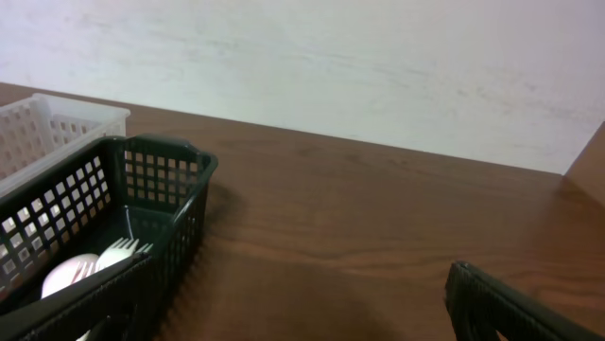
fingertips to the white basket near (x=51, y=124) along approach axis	28.5 centimetres.
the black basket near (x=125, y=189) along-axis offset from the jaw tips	22.6 centimetres.
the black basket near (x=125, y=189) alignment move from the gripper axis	Left 19.6 centimetres, down 9.1 centimetres.
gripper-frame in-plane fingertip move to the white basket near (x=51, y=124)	Left 30.4 centimetres, down 3.3 centimetres.
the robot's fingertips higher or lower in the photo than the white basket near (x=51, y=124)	Lower.
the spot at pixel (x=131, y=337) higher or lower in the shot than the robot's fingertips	Lower.
